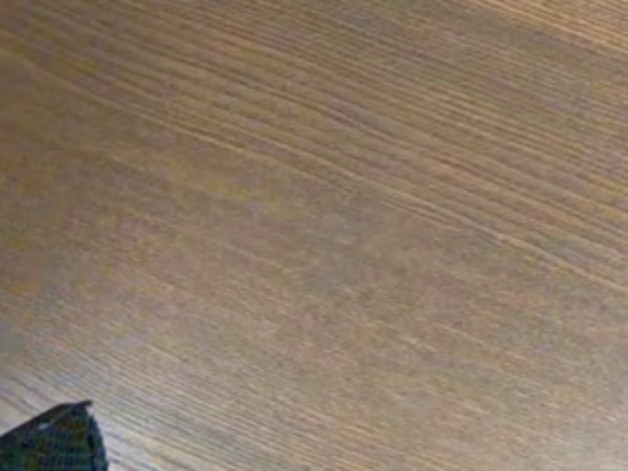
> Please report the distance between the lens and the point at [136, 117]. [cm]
36 cm
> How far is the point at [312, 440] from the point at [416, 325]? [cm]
7 cm
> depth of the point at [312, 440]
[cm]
33 cm
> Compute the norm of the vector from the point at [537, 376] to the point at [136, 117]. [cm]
23 cm
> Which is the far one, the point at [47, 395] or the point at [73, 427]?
the point at [47, 395]
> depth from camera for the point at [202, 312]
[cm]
35 cm
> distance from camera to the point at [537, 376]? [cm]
31 cm
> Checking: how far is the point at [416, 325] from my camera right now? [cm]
32 cm
